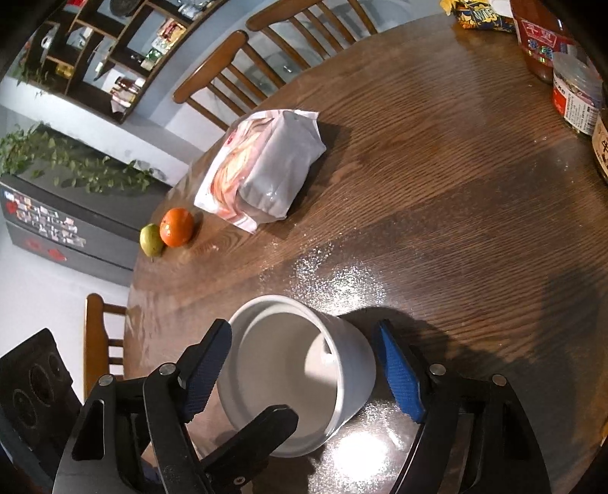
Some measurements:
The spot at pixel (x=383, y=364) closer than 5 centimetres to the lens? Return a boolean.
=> false
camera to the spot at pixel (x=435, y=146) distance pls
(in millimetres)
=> approximately 142 millimetres
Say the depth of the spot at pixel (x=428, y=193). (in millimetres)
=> approximately 139 millimetres
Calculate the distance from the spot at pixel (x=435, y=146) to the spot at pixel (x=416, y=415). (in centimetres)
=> approximately 17.3 centimetres
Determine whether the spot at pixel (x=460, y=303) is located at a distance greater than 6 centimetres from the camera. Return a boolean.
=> true
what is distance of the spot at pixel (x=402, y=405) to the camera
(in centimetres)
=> approximately 7.5 centimetres
